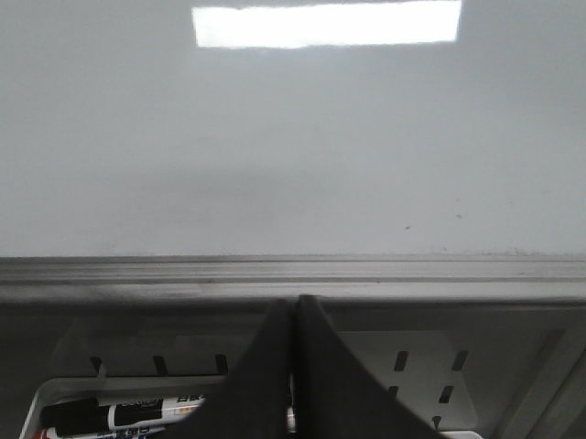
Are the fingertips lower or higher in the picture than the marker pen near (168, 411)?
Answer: In the picture, the fingertips appear higher than the marker pen near (168, 411).
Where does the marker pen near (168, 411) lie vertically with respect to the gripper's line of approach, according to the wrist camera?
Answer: Around 10.5 cm down, I think.
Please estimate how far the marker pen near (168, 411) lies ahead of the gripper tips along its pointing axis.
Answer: That'd be 8.1 cm.
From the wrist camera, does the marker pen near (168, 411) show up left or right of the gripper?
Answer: The marker pen near (168, 411)? left.
